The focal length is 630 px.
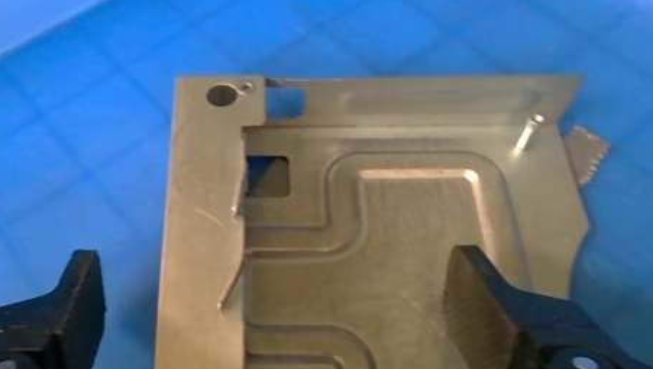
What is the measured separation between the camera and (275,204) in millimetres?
196

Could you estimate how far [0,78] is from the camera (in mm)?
234

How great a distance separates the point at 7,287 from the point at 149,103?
0.09m

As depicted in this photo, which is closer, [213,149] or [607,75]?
[213,149]

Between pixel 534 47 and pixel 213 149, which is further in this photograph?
pixel 534 47

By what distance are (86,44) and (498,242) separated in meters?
0.17

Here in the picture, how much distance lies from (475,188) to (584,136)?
0.05 metres

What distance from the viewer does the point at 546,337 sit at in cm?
12.5

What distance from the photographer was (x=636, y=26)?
26.4 centimetres

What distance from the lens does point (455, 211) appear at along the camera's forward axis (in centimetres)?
20.2

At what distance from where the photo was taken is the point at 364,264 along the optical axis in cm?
18.8

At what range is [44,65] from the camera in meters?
0.24

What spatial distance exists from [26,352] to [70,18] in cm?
18.1

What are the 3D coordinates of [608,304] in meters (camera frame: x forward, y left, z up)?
(0.194, -0.081, -0.035)

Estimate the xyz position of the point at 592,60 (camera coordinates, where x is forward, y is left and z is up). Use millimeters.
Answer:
(253, -96, 45)

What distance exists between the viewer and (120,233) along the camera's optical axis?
198mm

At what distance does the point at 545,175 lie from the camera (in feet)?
0.69

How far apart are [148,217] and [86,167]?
0.107 feet

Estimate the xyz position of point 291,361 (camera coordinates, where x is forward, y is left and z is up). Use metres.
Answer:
(0.169, 0.010, -0.048)

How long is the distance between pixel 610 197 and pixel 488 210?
0.141 feet
